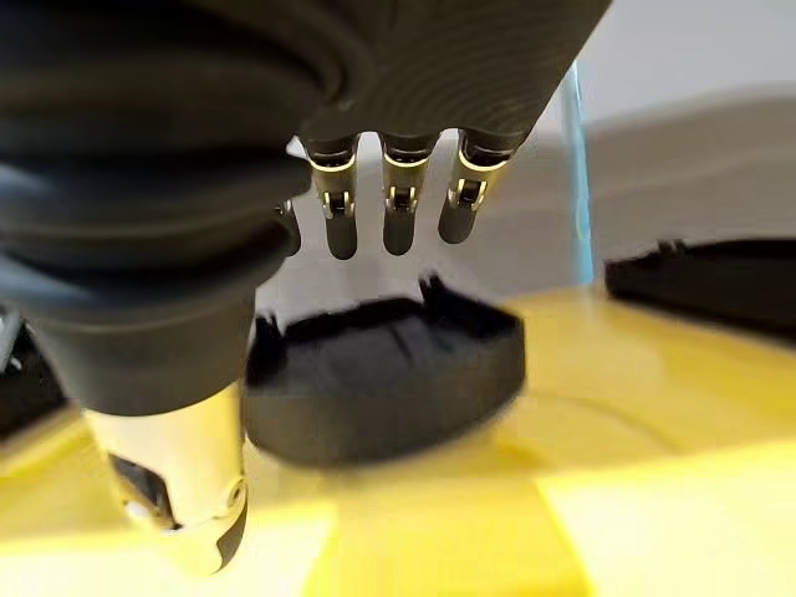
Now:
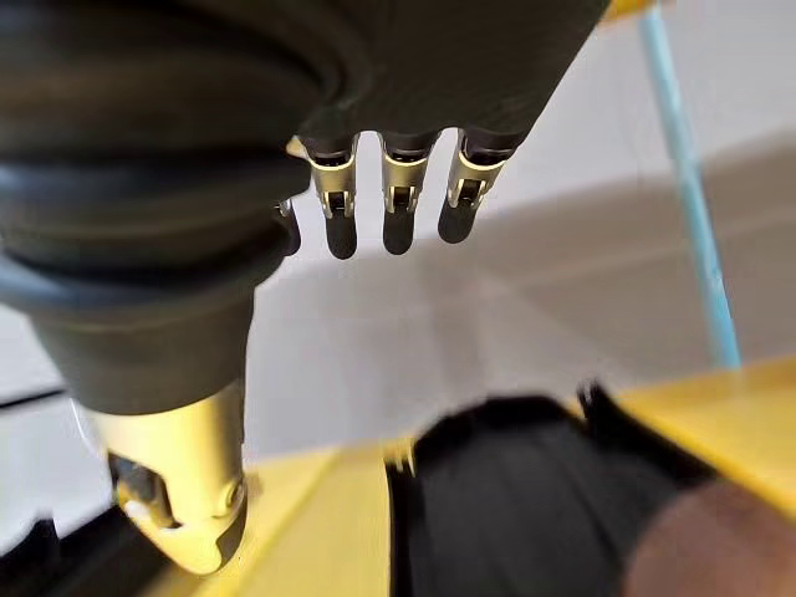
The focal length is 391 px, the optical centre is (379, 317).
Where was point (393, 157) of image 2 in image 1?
on the gripper
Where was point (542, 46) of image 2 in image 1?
on the gripper
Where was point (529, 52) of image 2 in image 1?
on the gripper
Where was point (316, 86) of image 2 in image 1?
on the gripper
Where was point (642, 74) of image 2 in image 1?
hidden
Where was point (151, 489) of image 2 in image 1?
on the gripper
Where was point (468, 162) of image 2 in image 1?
on the gripper
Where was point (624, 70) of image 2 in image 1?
hidden
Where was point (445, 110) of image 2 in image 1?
on the gripper
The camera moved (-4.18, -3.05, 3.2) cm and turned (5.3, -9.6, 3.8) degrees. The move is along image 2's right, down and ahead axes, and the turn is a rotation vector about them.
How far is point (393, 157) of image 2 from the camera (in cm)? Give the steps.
In image 1: it moves with the camera, so can't triangulate
Depth by eye ≈ 14.2 cm
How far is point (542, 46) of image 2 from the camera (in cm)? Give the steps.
In image 1: it moves with the camera, so can't triangulate
Depth by eye ≈ 6.7 cm
